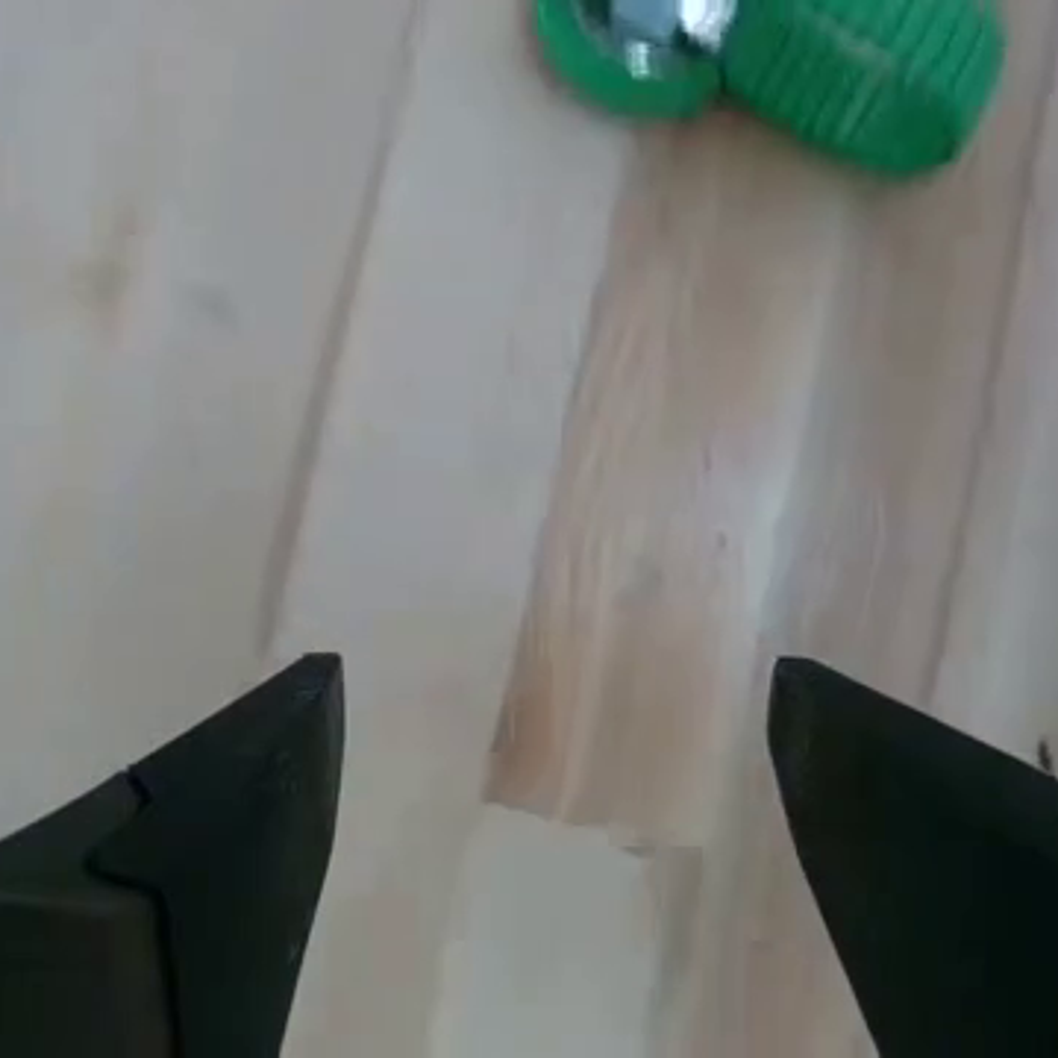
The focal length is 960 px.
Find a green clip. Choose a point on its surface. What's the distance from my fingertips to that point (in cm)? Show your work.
Where the fingertips would meet: pixel (560, 697), depth ≈ 10.9 cm
Green clip: pixel (868, 74), depth ≈ 15.5 cm
Forward = object depth - fingertip depth = 15.5 - 10.9 = 4.6 cm
Right of the fingertips ≈ 5.5 cm
Down from the fingertips ≈ -9.4 cm
Straight-line distance = √(forward² + right² + down²) = √(4.6² + 5.5² + (-9.4)²) = 11.8 cm
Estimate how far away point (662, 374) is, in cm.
18.0
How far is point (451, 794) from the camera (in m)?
0.177
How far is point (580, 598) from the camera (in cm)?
17.9
